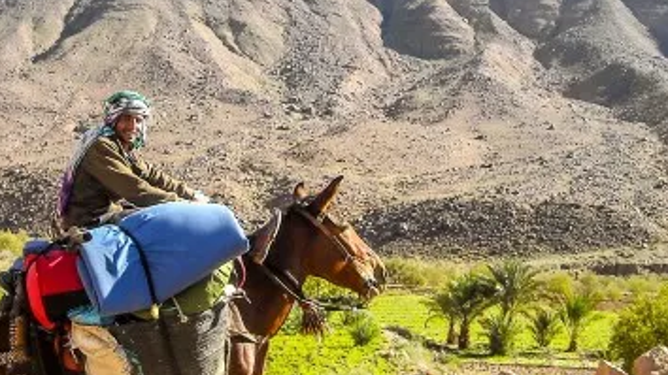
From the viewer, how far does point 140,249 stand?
6.69 m

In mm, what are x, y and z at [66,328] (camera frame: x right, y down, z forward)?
(-1745, 928, 6755)

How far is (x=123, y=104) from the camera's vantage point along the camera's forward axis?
23.6ft

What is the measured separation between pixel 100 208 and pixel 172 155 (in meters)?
72.0

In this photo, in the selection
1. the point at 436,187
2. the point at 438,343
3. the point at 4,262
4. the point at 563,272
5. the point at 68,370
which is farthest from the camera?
the point at 436,187

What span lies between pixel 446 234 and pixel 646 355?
2032 inches

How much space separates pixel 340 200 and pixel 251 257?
60.8 metres

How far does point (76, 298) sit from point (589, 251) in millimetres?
56320

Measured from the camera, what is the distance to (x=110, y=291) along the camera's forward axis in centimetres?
649

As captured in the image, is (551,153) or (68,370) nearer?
(68,370)

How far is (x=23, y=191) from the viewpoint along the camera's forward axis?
6783cm

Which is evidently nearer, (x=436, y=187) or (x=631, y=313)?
(x=631, y=313)

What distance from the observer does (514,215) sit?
64034 millimetres

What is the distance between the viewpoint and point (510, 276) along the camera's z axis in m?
31.9

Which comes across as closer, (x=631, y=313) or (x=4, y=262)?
(x=631, y=313)

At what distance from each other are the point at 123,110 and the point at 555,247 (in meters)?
56.0

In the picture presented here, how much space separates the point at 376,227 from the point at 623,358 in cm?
4612

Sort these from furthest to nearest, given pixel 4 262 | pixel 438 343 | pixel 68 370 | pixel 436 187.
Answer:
pixel 436 187 > pixel 4 262 > pixel 438 343 > pixel 68 370

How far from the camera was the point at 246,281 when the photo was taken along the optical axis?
25.4 ft

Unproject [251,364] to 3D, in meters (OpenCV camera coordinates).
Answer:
(-0.59, 1.26, 7.46)

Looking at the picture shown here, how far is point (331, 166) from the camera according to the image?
7628cm

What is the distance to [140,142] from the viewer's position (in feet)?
24.0

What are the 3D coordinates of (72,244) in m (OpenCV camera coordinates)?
(-1.68, 0.37, 6.65)
